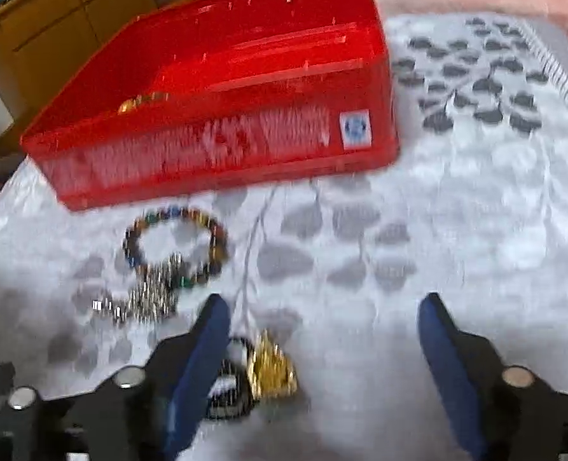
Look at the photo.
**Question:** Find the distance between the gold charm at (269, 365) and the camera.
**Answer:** 15.0 centimetres

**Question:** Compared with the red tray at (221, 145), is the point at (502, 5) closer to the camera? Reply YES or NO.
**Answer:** NO

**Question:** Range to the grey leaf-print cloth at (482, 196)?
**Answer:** 18.2 centimetres

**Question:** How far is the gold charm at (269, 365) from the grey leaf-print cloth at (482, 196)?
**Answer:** 13.2 centimetres

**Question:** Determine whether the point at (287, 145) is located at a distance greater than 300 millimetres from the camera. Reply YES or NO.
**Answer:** NO

